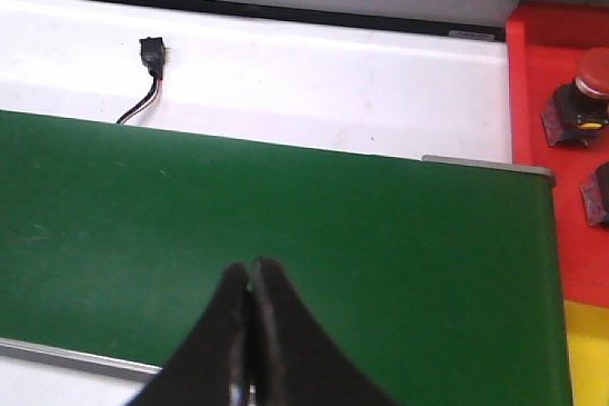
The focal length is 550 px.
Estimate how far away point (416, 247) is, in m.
0.315
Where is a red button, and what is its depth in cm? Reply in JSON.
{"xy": [592, 70], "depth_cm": 36.0}
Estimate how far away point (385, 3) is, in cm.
47.7
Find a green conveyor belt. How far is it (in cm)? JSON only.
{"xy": [57, 231], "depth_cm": 33.6}
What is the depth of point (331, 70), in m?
0.473
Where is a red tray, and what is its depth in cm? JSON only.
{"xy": [548, 35], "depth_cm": 45.6}
